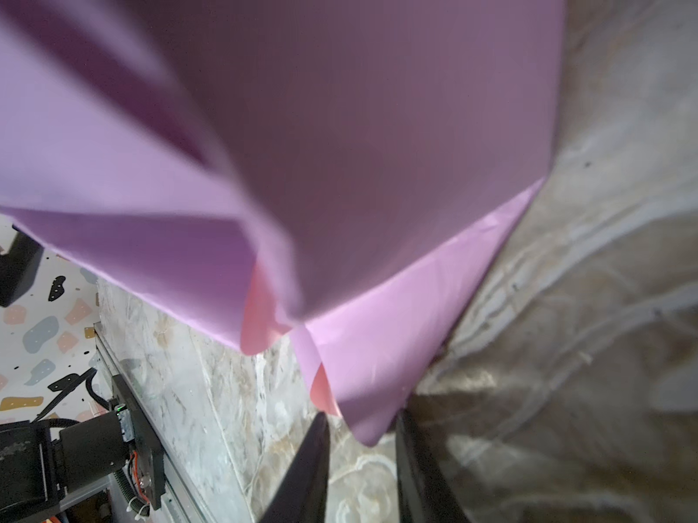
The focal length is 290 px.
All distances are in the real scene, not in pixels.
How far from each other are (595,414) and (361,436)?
0.066 m

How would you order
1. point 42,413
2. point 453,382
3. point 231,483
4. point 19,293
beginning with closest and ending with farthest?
point 453,382, point 19,293, point 231,483, point 42,413

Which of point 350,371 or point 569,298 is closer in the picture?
point 569,298

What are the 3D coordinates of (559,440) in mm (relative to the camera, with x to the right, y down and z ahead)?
(49, 39, 66)

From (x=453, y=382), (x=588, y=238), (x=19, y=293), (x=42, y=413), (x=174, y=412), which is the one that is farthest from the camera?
(x=42, y=413)

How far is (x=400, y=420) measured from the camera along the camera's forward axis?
0.283ft

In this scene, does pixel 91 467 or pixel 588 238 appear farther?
pixel 91 467

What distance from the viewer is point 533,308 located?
0.221 ft

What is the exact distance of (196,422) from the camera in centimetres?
23.7

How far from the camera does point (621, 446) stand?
0.058 meters

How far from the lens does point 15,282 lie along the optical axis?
0.551 ft

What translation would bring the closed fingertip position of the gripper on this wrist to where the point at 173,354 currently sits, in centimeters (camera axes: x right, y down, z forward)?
(-15.6, 2.7, 17.0)

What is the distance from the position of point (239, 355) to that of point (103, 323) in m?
0.501

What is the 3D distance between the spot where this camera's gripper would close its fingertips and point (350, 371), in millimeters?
17

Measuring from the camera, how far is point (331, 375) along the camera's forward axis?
3.90 inches

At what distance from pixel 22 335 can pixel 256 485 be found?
62.0cm

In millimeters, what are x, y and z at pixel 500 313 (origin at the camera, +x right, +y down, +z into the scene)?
(39, 12, 73)

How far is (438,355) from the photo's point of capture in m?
0.086

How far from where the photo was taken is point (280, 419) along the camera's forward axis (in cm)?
15.0

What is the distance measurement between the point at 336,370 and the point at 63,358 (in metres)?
0.721

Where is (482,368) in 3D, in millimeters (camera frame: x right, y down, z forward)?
(36, 27, 77)

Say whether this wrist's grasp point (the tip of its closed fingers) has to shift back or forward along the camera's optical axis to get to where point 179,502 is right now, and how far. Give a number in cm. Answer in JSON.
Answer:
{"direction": "forward", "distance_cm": 19.3}

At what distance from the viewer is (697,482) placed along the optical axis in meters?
0.051

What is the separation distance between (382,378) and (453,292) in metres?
0.035

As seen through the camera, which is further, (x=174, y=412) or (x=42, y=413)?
(x=42, y=413)

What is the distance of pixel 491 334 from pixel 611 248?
3.2 centimetres

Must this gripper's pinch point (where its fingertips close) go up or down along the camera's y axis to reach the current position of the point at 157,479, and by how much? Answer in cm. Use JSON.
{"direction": "down", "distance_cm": 16.0}
